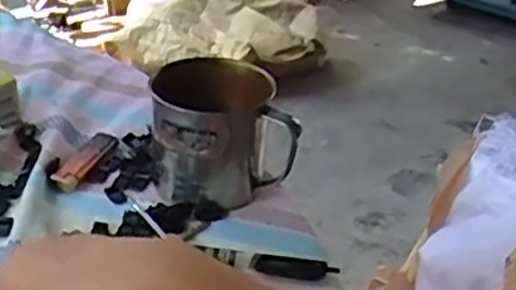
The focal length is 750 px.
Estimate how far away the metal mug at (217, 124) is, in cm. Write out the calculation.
Edges: (227, 58), (227, 209)
Actual size ≈ 11.5 cm
Apparent size = 209 − 58 = 151 px
Distance from the camera = focal length × actual size ÷ apparent size = 750 × 11.5 ÷ 151 = 57.1 cm
